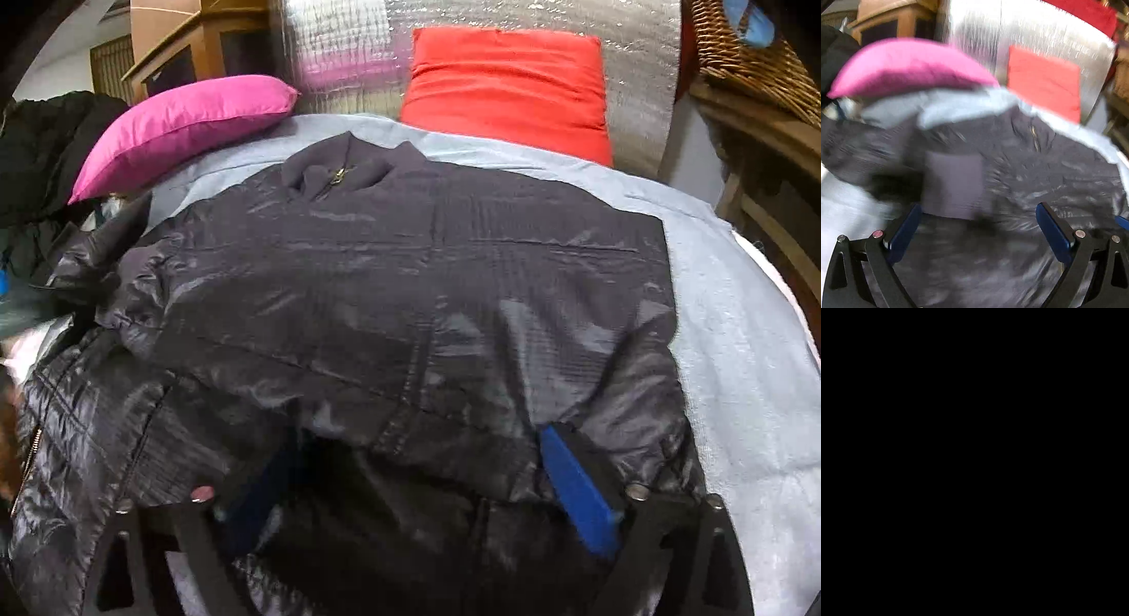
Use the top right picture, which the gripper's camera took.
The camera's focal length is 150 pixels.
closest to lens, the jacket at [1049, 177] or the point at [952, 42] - The jacket at [1049, 177].
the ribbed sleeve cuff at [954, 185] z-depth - 22 centimetres.
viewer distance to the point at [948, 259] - 14 centimetres.
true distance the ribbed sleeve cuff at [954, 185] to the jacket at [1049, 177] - 18 centimetres.
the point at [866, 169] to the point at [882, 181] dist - 5 centimetres.
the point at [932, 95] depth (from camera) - 34 centimetres.
